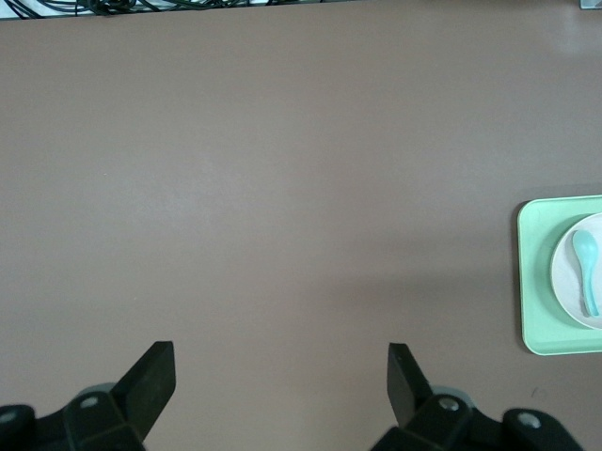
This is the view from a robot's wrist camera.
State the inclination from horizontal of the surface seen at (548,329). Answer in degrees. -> 1
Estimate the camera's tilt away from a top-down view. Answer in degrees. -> 0
